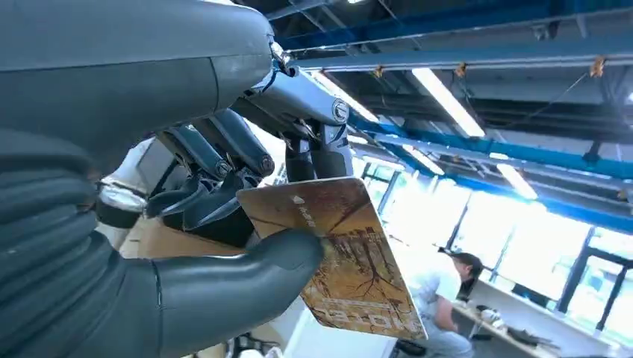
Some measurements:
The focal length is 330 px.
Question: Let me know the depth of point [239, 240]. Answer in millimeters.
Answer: 830 mm

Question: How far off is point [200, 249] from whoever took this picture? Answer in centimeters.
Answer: 78.9 cm

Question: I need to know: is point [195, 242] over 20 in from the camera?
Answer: Yep

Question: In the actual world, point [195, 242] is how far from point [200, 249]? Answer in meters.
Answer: 0.022 m

